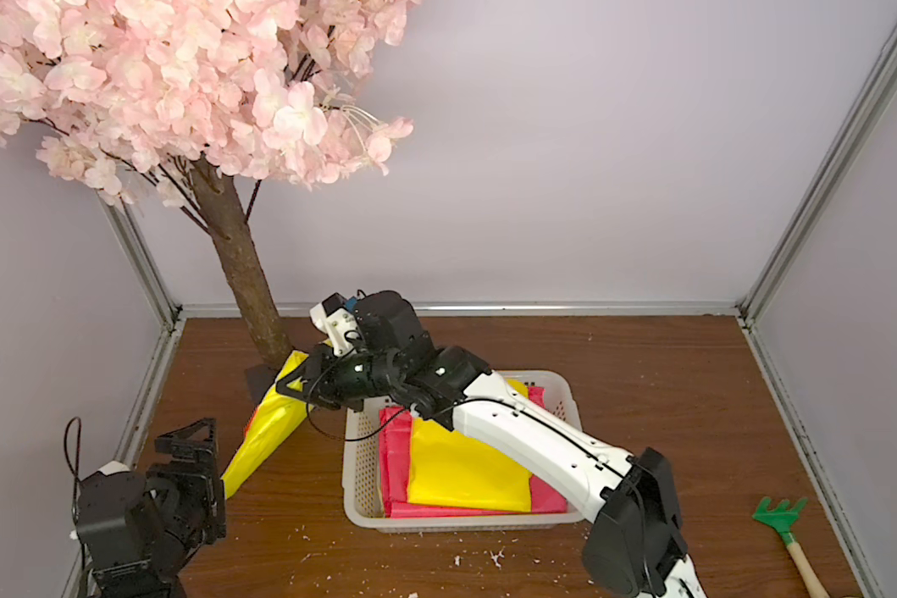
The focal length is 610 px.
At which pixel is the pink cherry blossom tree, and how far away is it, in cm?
(227, 46), 51.3 cm
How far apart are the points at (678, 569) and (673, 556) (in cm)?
1.3
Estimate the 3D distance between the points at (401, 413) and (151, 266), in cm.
72.8
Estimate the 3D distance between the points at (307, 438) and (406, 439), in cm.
20.1
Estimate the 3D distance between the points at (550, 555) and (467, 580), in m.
0.131
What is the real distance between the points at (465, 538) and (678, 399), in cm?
47.4
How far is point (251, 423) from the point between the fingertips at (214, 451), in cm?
6.7
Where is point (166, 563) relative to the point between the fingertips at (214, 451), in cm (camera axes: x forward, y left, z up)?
-16.3, -0.9, -8.4
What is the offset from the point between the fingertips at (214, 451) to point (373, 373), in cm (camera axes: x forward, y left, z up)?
-2.1, -19.6, 9.5
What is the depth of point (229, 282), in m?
0.895
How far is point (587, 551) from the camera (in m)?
0.608
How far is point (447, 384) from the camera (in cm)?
64.7
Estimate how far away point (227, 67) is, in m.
0.514
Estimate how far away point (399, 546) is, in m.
0.927
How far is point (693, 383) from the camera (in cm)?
111.1
